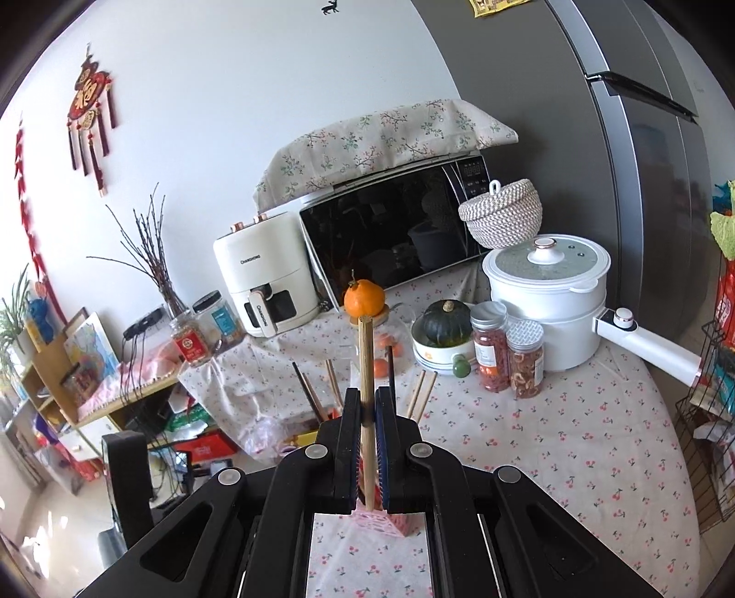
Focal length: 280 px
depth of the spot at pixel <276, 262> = 25 inches.
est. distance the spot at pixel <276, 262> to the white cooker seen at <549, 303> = 23 inches.
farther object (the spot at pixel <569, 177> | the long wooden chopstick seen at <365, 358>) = The spot at pixel <569, 177>.
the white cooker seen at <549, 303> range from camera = 14 inches.
